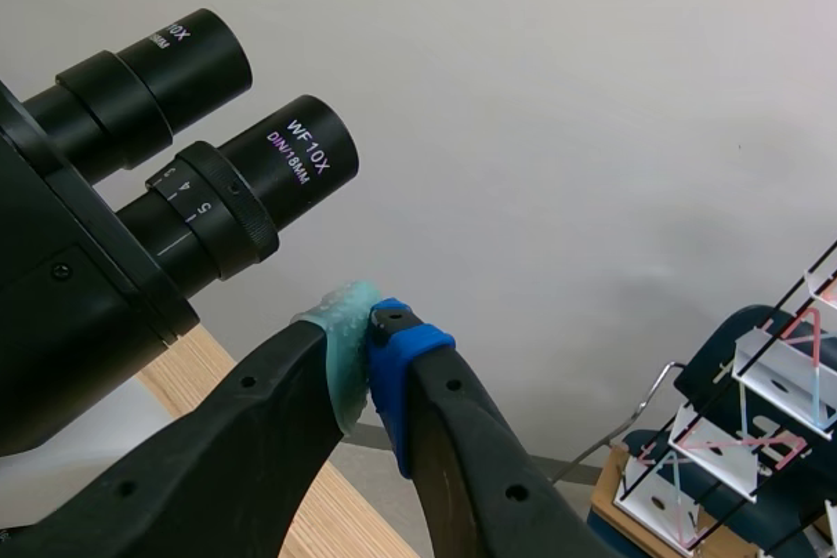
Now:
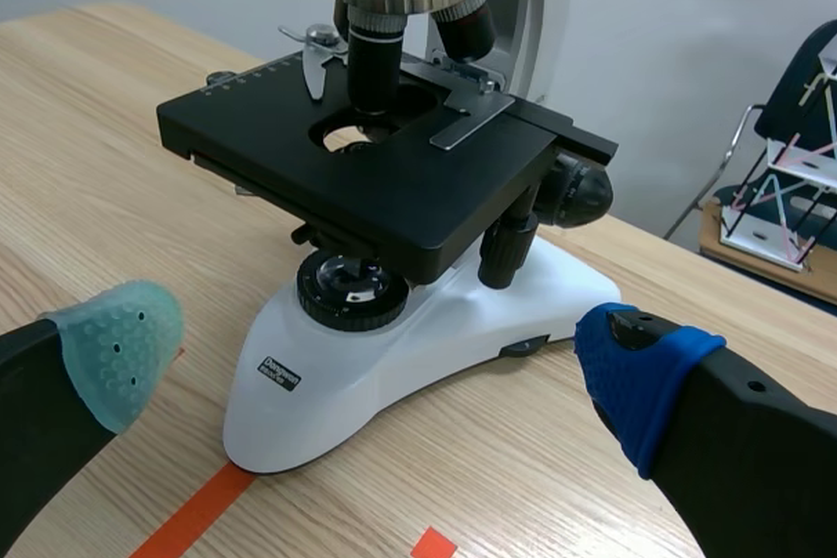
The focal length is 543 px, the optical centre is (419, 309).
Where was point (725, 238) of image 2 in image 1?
[619, 500]
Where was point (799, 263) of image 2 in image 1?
[690, 549]
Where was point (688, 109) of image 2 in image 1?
[621, 339]
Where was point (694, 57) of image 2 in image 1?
[632, 293]
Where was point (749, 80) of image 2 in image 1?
[683, 328]
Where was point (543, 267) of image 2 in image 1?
out of view
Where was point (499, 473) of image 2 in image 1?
out of view
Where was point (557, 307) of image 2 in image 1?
out of view
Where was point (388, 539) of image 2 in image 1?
out of view
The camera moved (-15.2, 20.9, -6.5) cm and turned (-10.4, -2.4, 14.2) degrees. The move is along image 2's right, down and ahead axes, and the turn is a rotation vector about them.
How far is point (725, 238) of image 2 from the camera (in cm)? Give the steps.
Same point in image 1: (619, 500)
Lens distortion: small
With the camera's turn undone = (619, 500) rotated by (10.4, 2.4, -14.2) degrees = (665, 343)
Shift in y = 343 - 238 = 105 px
Pixels from centre = 343 - 309 = 34 px
Depth = (focal length * move down - pixels from centre * move ahead) / shift = (543 * 20.9 - 34 * (-6.5)) / 105 = (11348.7 - (-221)) / 105 = 11569.7 / 105 = 110.2 cm
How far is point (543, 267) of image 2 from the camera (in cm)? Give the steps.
Same point in image 1: out of view, so can't triangulate
Depth by eye ~ 39.1 cm
